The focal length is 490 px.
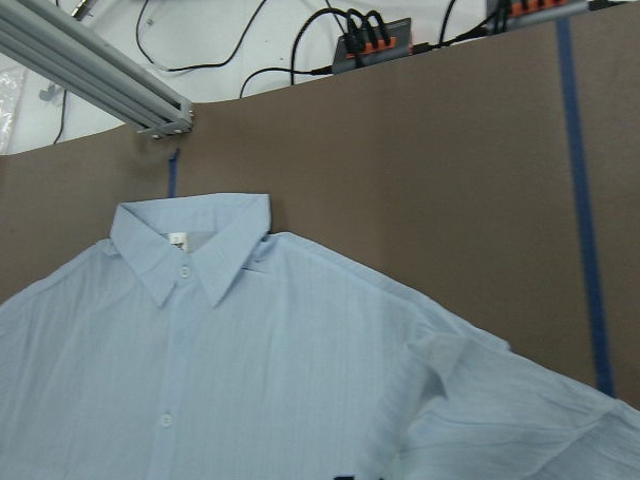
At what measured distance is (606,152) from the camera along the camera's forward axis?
0.36 meters

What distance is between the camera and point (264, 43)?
0.68 metres

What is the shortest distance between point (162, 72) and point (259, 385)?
1.768ft

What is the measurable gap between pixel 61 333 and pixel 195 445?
0.767ft

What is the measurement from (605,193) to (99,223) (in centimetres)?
52.4

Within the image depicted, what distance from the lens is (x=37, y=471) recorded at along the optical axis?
530 mm

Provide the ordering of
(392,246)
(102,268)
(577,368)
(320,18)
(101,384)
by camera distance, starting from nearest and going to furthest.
(577,368) → (392,246) → (101,384) → (102,268) → (320,18)

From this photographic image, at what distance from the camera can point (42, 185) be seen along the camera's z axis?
649mm

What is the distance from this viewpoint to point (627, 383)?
1.071 feet

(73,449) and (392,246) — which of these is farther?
(73,449)

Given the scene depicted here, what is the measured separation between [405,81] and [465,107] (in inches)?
2.52

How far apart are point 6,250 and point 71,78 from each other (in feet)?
1.07

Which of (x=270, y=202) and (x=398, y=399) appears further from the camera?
(x=270, y=202)

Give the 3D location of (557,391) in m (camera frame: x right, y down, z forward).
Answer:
(0.151, 0.097, 0.312)

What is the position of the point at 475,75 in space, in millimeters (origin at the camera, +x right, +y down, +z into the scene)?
(135, -143, 424)

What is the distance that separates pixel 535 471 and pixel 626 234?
17.5 cm

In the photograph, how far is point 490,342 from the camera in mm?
367

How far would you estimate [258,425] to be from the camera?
0.43 metres

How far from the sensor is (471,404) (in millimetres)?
310

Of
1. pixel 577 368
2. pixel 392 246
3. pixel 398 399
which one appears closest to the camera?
pixel 398 399

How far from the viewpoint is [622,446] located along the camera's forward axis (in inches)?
11.98

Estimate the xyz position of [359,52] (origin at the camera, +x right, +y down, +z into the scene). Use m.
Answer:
(0.044, -0.210, 0.547)

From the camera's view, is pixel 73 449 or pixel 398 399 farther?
pixel 73 449
